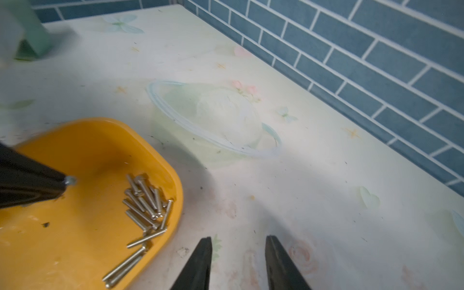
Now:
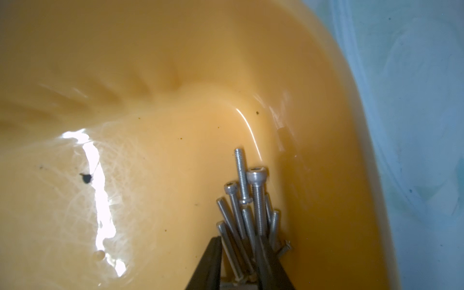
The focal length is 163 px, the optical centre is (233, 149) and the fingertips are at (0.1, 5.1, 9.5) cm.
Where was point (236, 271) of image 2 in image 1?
[143, 226]
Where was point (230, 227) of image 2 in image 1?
[133, 209]
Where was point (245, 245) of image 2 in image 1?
[145, 213]
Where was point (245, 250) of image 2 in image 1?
[145, 216]
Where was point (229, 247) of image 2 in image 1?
[135, 217]
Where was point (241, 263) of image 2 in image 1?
[144, 222]
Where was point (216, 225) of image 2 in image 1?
[125, 212]
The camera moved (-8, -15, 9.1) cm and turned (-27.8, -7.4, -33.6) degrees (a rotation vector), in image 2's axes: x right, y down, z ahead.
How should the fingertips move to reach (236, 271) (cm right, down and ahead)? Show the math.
Match in image 1: (143, 226)
Lens distortion: small
Without the rotation = (143, 226) rotated by (27.8, 7.4, 33.6) degrees = (167, 94)
Disparity in y = 94 - 271 = -177 px
Pixels from centre = 94 - 149 = -55 px
Depth = (focal length * move down - pixels from centre * move ahead) / disparity = (163 * (-15) - (-55) * 9.1) / (-177) = (-2445 - (-500.5)) / (-177) = -1944.5 / (-177) = 11.0 cm
Right of the camera ≈ 0.2 cm
Down from the camera ≈ 7.6 cm
Offset = (right, down, depth) - fingertips = (0.2, 7.6, 11.0) - (0.1, 5.1, 9.5) = (0.1, 2.5, 1.5) cm
Between the fingers? no
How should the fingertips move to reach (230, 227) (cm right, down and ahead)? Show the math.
Match in image 1: (133, 209)
Lens distortion: small
Without the rotation = (133, 209) rotated by (27.8, 7.4, 33.6) degrees = (164, 74)
Disparity in y = 74 - 227 = -153 px
Pixels from centre = 74 - 149 = -75 px
Depth = (focal length * move down - pixels from centre * move ahead) / disparity = (163 * (-15) - (-75) * 9.1) / (-153) = (-2445 - (-682.5)) / (-153) = -1762.5 / (-153) = 11.5 cm
Right of the camera ≈ -0.2 cm
Down from the camera ≈ 5.1 cm
Offset = (right, down, depth) - fingertips = (-0.2, 5.1, 11.5) - (0.1, 5.1, 9.5) = (-0.3, 0.0, 2.0) cm
Between the fingers? no
